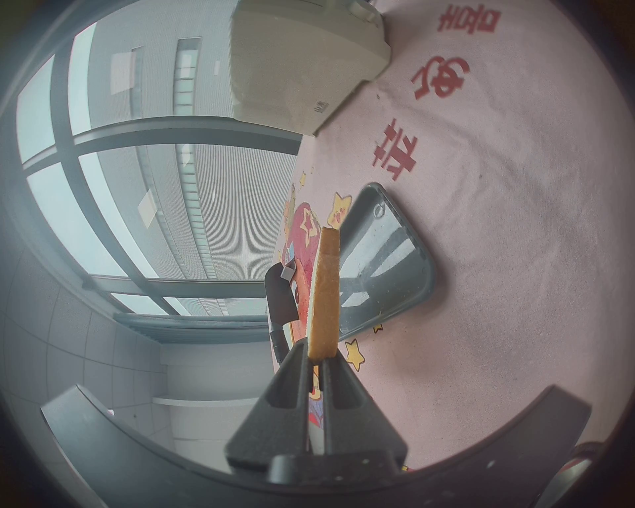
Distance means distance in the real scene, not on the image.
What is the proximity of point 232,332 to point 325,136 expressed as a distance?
2.512 metres

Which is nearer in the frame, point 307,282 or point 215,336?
point 307,282

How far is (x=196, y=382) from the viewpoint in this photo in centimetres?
238.7

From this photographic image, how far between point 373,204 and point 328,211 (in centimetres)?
11.0

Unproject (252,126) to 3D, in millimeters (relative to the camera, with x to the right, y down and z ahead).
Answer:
(-255, -500, 560)

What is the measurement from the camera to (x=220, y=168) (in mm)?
726

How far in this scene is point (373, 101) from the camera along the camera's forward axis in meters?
0.147

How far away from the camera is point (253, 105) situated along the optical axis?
203 mm

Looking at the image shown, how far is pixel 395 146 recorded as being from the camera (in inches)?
5.04

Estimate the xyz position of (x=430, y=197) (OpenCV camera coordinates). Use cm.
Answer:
(7.8, -3.8, 10.3)

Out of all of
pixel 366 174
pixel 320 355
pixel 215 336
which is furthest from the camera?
pixel 215 336

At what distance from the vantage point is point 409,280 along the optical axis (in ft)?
0.376

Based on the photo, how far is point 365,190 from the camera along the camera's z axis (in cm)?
14.9

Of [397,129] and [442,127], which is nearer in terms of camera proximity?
[442,127]

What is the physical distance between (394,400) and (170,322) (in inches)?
103.05

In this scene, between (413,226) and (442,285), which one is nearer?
(442,285)

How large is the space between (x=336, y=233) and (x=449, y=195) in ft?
0.256

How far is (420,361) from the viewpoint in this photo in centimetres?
10.2

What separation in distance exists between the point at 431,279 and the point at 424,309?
27 mm

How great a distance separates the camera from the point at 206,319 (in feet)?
6.203

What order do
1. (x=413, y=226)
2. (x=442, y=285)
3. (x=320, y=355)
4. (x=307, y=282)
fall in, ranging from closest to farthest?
(x=320, y=355), (x=442, y=285), (x=413, y=226), (x=307, y=282)

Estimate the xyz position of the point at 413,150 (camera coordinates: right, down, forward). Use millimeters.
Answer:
(75, -80, 111)

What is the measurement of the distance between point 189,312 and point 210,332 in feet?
1.369
